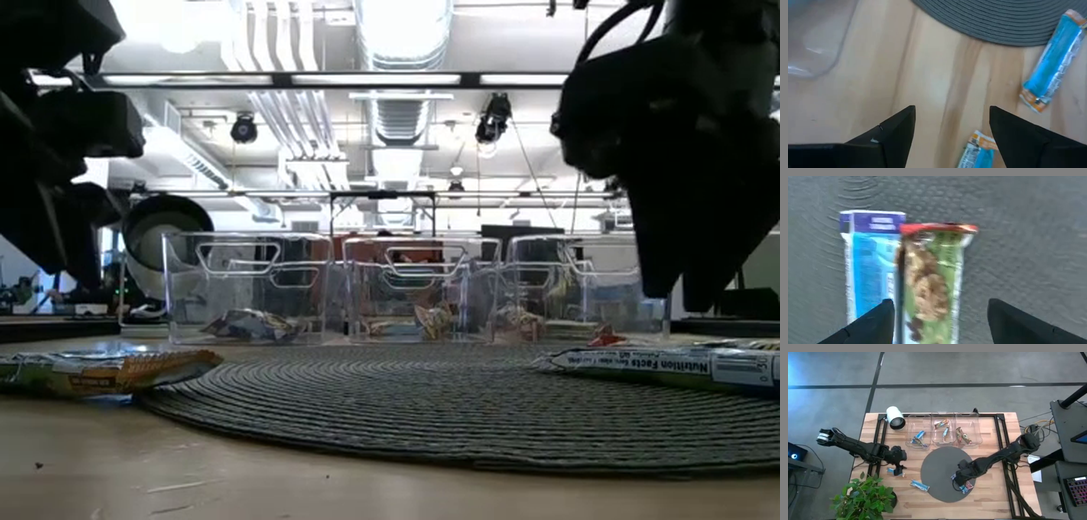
<question>If the gripper moves 3 centimeters in the direction it points, is it still short of the green-and-brown granola bar at (933, 308), or not?</question>
<answer>no</answer>
<question>side-to-side offset of the green-and-brown granola bar at (933, 308) from fingertips
Use a full sentence.</question>
<answer>The sideways correction needed to align the end effector with the green-and-brown granola bar at (933, 308) is 0.6 centimeters left.</answer>
